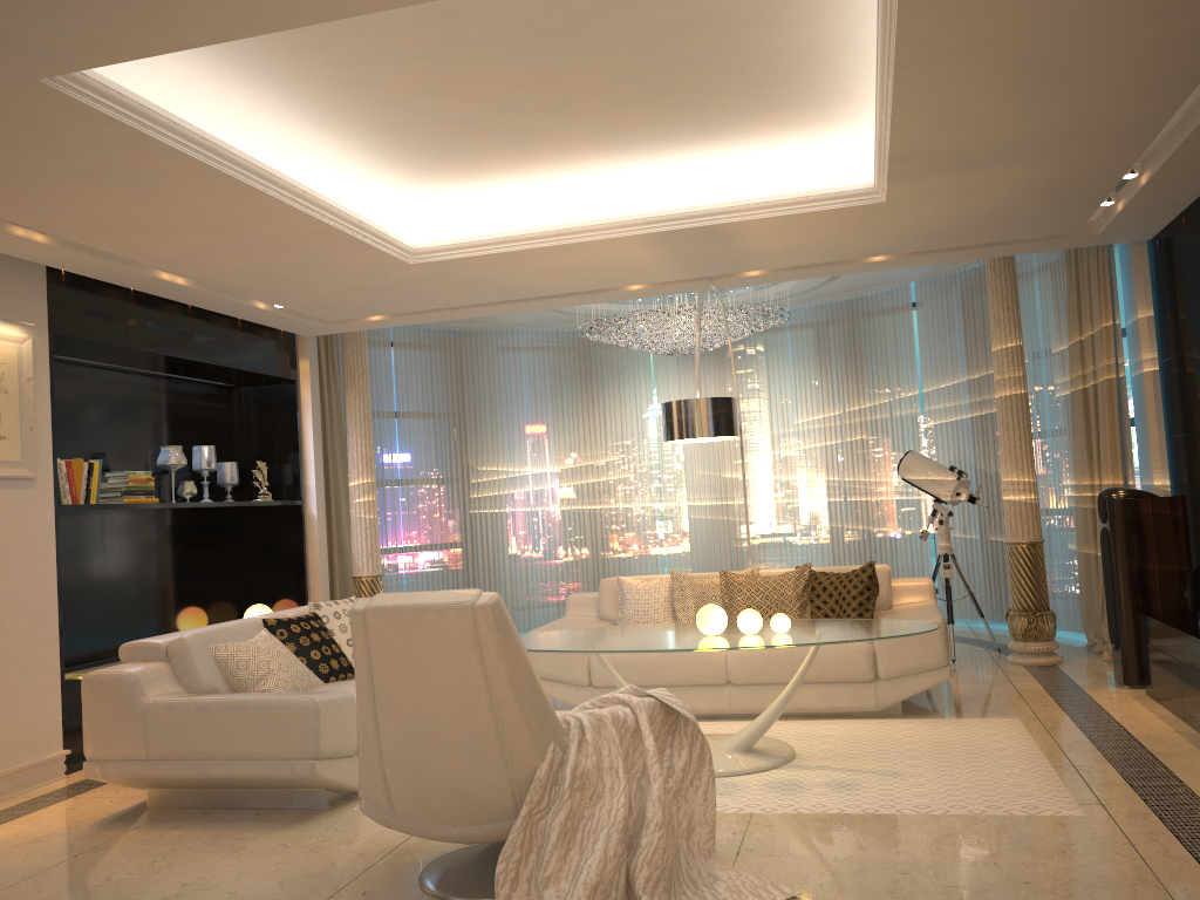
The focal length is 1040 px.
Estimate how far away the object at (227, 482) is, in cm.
755.2
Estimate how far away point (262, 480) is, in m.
7.474
